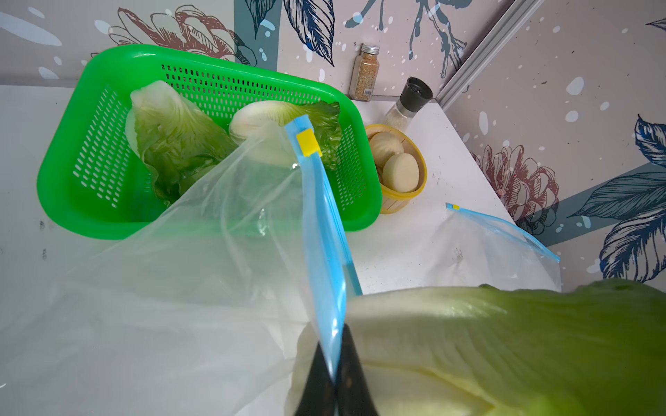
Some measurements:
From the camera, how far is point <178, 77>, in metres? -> 0.351
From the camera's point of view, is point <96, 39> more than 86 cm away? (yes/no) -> No.
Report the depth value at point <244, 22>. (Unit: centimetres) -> 42.9
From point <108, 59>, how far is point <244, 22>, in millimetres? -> 230
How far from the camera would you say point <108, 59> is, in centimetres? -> 29.3
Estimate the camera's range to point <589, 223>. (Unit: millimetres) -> 547
